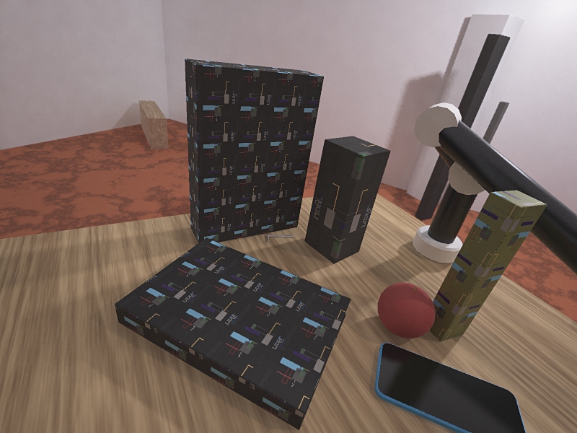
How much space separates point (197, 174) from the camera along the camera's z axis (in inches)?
17.70

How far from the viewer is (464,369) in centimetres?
37.4

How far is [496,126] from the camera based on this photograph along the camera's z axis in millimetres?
2226

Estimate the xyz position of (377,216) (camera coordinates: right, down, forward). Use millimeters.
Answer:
(205, -1, 694)

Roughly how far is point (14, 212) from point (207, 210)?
2184 mm

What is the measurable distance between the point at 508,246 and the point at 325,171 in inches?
10.18

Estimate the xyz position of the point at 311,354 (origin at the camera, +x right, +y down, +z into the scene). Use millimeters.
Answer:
(26, 151, 329)

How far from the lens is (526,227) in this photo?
0.33 m

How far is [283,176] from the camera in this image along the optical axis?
0.53 meters

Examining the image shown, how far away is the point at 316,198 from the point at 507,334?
1.125 feet

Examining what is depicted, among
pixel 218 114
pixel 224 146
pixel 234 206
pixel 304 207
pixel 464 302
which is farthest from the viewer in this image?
pixel 304 207

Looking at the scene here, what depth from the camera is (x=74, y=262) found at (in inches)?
17.41

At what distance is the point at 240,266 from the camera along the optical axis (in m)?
0.44

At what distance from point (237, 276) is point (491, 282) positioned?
32.2cm

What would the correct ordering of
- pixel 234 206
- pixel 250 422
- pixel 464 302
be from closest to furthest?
pixel 250 422
pixel 464 302
pixel 234 206

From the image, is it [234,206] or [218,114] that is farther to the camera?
[234,206]

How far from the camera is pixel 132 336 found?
0.35 m

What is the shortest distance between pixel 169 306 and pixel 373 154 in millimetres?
340

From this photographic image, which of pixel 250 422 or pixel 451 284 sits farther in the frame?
pixel 451 284

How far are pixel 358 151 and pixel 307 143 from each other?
0.11m

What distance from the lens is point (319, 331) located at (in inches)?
14.03

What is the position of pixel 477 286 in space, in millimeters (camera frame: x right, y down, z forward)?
(224, 82, 357)

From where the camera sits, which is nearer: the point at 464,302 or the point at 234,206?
the point at 464,302
